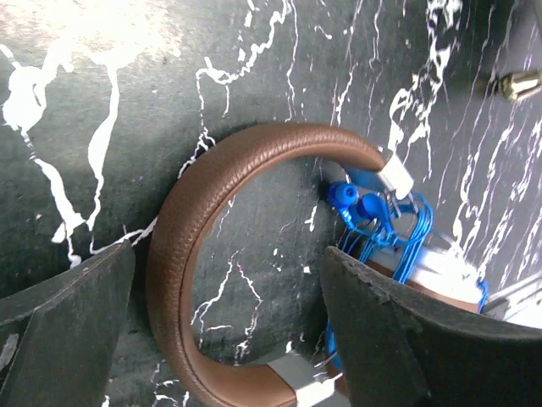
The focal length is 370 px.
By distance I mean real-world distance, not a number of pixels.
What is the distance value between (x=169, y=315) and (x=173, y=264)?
0.82 inches

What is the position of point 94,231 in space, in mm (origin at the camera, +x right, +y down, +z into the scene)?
(-70, 11, 138)

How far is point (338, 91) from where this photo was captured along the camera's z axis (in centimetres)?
20.8

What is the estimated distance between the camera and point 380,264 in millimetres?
229

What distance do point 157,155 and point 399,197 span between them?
0.403 ft

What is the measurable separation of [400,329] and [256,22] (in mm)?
136

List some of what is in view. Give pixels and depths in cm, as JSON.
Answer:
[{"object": "padded headband", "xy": [216, 178], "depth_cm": 13.5}]

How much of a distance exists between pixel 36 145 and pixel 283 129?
0.09 meters

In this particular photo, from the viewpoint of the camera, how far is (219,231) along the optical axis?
7.09 inches

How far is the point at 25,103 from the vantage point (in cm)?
11.1

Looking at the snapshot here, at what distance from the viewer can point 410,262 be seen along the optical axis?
0.21 meters

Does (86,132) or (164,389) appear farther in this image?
(164,389)

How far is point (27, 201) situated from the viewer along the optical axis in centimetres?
11.9

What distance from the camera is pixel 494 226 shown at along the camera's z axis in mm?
442

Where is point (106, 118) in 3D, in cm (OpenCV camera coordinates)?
(-6.1, -3.2, 13.0)

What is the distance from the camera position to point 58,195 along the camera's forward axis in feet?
0.41

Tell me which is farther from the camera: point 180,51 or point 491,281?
point 491,281

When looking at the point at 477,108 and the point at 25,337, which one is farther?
the point at 477,108
